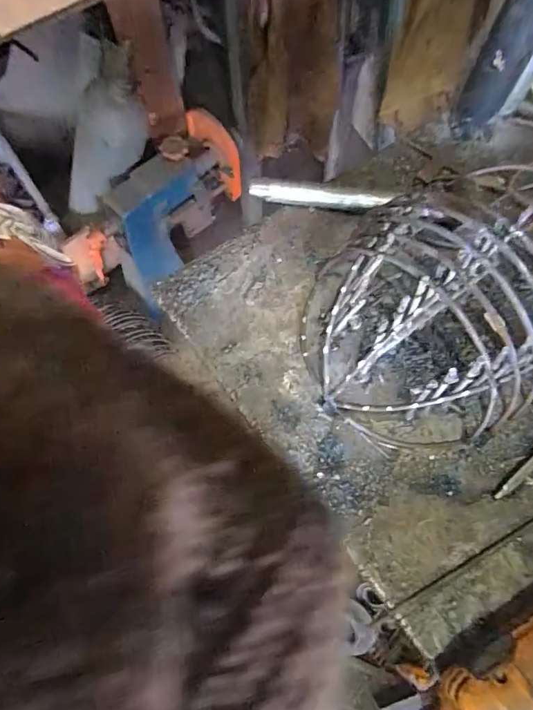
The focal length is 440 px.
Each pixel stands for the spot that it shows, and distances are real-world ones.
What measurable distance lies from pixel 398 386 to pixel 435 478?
9.4cm

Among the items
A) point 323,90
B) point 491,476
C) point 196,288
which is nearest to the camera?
point 491,476

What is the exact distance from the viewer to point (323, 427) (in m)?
0.41

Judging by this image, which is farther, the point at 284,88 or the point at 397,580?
the point at 284,88

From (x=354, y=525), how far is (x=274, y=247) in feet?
0.97

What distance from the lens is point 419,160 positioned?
548 mm

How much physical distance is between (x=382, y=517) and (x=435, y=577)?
0.07 metres

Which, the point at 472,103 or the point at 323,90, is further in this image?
the point at 323,90

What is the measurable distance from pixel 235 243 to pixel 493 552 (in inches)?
15.58

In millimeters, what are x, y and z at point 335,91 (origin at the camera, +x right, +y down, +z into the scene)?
(177, -649, 1201)

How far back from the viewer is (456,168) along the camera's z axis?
542 mm

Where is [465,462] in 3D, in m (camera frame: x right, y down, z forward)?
(0.187, 0.102, 0.403)

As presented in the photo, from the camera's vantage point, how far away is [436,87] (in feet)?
3.53

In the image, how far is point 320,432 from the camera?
1.338ft

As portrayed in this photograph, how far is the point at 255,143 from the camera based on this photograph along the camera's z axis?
1346mm

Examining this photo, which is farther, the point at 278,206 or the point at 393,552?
the point at 278,206

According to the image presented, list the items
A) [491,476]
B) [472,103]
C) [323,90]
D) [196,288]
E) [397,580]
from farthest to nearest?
[323,90] → [472,103] → [196,288] → [491,476] → [397,580]

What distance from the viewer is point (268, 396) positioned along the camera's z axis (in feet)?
1.38

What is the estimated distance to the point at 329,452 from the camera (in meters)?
0.40

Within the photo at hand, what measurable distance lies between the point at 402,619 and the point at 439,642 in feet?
0.10

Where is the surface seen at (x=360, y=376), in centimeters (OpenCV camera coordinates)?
(9.3, 2.4, 43.3)

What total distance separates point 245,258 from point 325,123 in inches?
38.09

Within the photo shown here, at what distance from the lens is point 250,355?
43.8 cm
